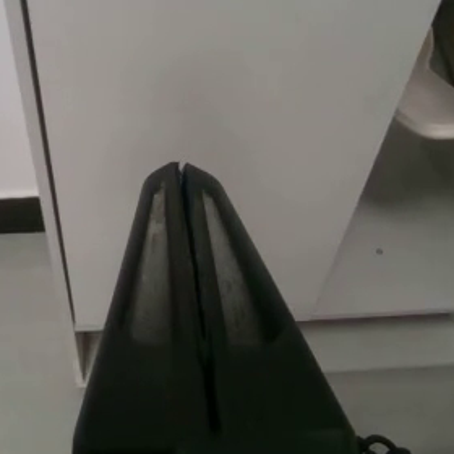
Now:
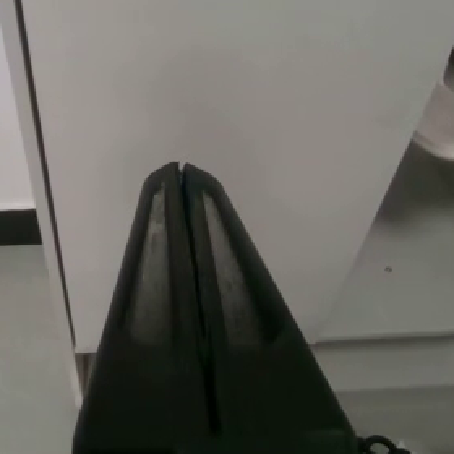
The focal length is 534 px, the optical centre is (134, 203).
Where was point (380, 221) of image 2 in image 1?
[368, 205]
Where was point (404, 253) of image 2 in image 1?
[394, 236]
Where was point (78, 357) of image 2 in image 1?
[79, 336]
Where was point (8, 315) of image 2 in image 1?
[10, 300]
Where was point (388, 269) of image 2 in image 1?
[378, 251]
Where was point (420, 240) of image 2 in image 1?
[410, 223]
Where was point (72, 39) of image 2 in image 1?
[73, 19]
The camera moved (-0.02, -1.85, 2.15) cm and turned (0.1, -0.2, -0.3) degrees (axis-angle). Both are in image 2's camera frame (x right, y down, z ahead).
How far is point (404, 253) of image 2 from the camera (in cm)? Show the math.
Match in image 1: (394, 236)
Lens distortion: small
With the camera's turn undone = (394, 236) rotated by (-0.1, 0.2, 0.3) degrees = (396, 238)
Shift in y = 238 − 253 = -15 px
Pixels from centre = 238 − 203 = 35 px
Depth = (focal length × move down − pixels from centre × move ahead) / shift = (534 × (-1.85) − 35 × 2.15) / (-15) = (-987.9 − 75.25) / (-15) = -1063.15 / (-15) = 70.9 cm
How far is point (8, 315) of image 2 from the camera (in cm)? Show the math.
Match in image 1: (10, 300)
Lens distortion: small
With the camera's turn undone = (10, 300) rotated by (-0.1, 0.2, 0.3) degrees = (11, 300)
Shift in y = 300 − 315 = -15 px
Pixels from centre = 300 − 203 = 97 px
Depth = (focal length × move down − pixels from centre × move ahead) / shift = (534 × (-1.85) − 97 × 2.15) / (-15) = (-987.9 − 208.55) / (-15) = -1196.45 / (-15) = 79.8 cm
